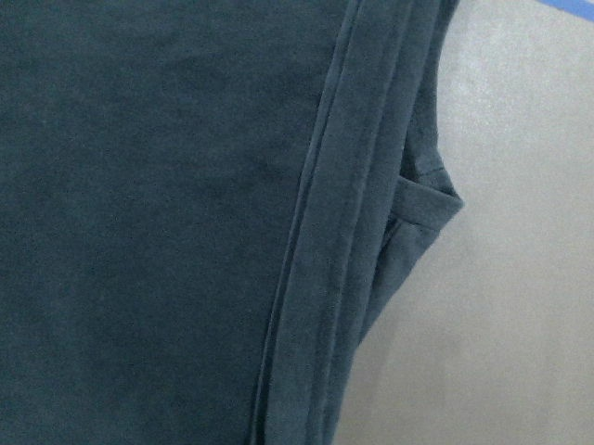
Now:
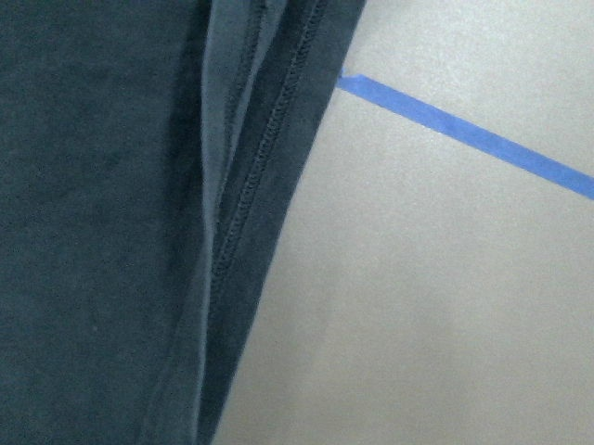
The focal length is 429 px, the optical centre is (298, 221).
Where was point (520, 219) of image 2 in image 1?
out of view
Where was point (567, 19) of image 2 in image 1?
out of view
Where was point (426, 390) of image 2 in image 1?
out of view
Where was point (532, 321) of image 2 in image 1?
out of view
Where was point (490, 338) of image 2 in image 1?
out of view
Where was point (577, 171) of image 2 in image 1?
out of view
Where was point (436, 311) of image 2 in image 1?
out of view
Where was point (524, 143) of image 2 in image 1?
out of view
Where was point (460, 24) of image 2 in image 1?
out of view
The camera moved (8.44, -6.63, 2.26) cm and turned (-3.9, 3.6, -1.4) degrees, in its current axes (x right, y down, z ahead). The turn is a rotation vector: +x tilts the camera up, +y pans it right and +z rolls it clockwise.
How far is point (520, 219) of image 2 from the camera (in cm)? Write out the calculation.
In image 1: out of view, so can't triangulate
Estimated depth: about 19.2 cm
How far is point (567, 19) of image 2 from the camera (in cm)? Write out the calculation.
In image 1: out of view, so can't triangulate
Estimated depth: about 20.8 cm
